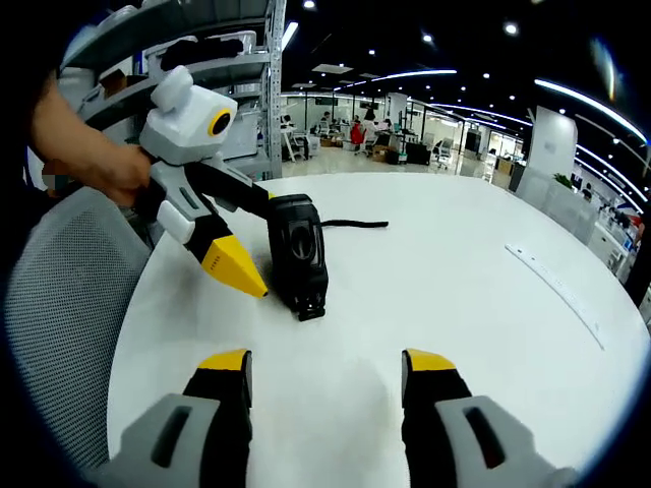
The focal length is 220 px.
Distance between the tape measure at pixel (297, 254) and point (338, 80) please
(in inches) Leave out the unit. 270.6
Depth check: is the tape measure at pixel (297, 254) in front of point (302, 404) from the camera's point of view? Answer yes or no. No
For point (440, 193) and point (338, 80), whose distance to the camera is larger? point (338, 80)
